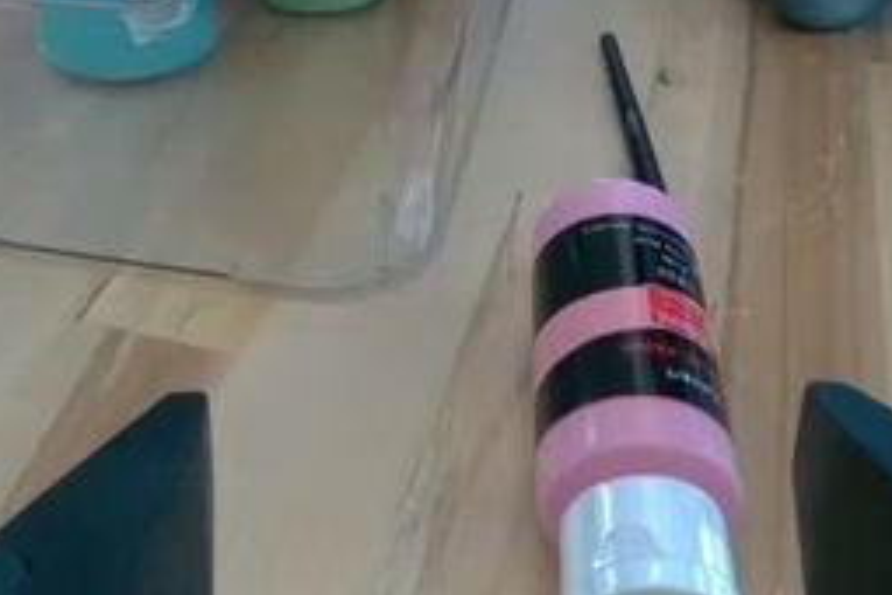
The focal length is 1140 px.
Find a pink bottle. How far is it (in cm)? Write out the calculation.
Position in the image: (634, 442)
Edges: (542, 435), (727, 429)
Span in pixels = √((727 - 542)² + (435 - 429)²) = 185 px
Actual span ≈ 3.1 cm
Distance = focal length × actual span / span in pixels = 1140 × 3.1 / 185 = 19.1 cm
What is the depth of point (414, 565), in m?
0.200
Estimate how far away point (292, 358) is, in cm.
24.2
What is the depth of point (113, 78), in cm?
23.5
